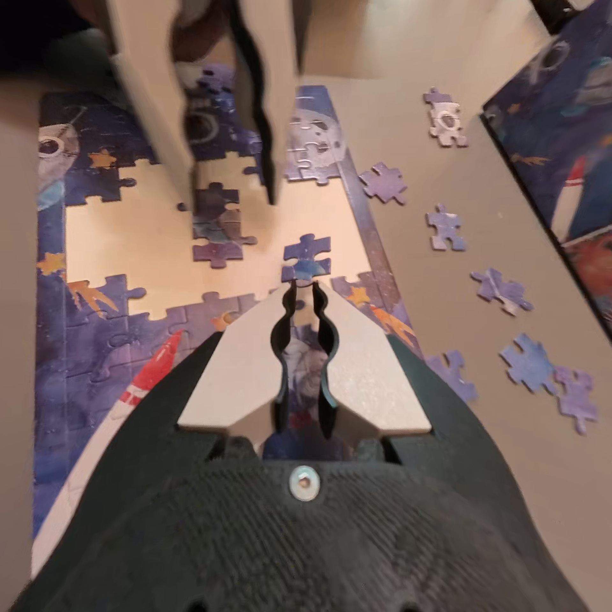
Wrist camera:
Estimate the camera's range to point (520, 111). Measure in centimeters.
Around 21.8 centimeters
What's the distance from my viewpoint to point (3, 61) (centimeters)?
Around 18.2 centimeters
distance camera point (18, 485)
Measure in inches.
Around 4.8 inches
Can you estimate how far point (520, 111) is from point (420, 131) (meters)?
Around 0.082 meters
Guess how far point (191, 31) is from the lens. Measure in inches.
Around 5.9 inches
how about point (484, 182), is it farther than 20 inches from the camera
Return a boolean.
False
